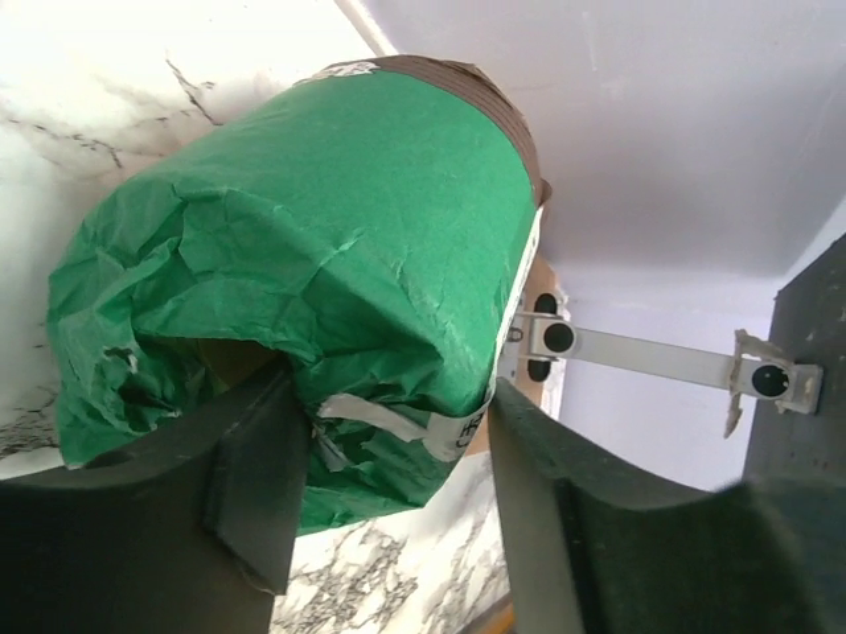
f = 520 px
Question: Camera-to-green-wrapped paper towel roll range? In metres, please. Answer in JSON.
Answer: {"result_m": 0.101}

